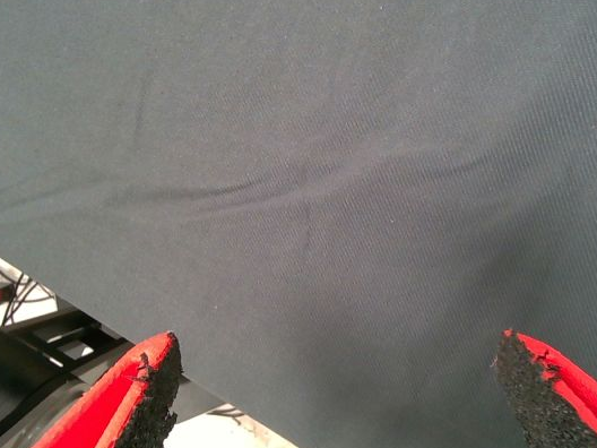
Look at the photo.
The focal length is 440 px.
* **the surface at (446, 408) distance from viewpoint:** 16 centimeters
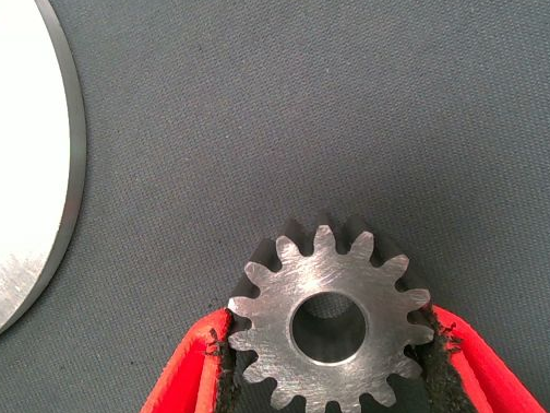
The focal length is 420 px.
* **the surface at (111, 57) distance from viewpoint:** 11 centimeters
